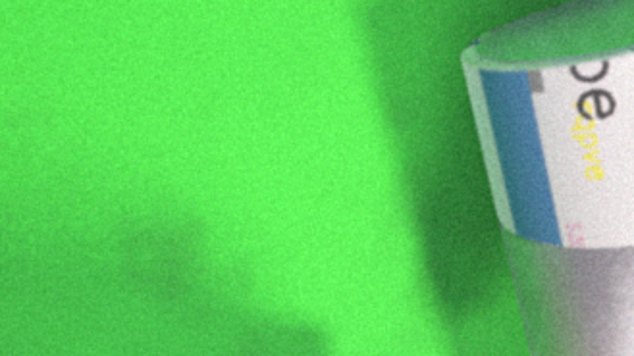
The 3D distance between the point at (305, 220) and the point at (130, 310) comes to 3 cm.
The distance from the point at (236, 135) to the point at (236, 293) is 2 cm.
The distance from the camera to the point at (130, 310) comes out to 13 cm.
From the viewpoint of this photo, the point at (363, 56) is 12 cm away.
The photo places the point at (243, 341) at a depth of 13 cm.
